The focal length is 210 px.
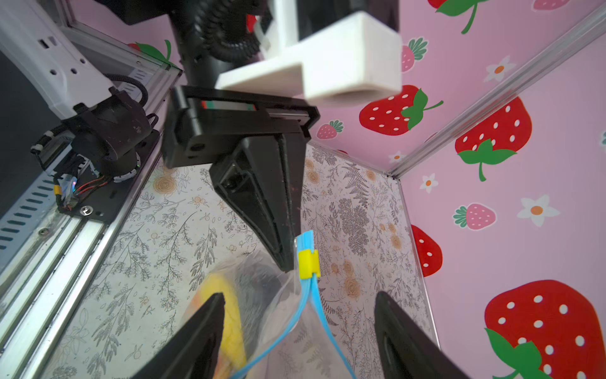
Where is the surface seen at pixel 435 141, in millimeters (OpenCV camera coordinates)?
(440, -128, 690)

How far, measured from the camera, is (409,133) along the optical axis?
2.288 ft

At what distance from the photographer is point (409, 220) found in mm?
719

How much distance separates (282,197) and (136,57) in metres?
0.647

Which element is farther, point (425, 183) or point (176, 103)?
point (425, 183)

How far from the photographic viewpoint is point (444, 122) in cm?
65.6

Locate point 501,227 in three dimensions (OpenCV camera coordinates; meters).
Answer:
(0.477, 0.097, 0.502)

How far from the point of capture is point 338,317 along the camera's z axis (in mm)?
444

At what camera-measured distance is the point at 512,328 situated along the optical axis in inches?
17.27

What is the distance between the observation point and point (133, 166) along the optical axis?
0.387 metres

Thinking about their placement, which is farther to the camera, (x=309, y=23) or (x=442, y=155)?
(x=442, y=155)

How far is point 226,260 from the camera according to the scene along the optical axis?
403 mm

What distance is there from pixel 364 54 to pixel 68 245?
0.462 metres

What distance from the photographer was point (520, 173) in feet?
1.631

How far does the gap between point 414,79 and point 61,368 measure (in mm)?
817

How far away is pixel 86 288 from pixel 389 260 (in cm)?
62.2
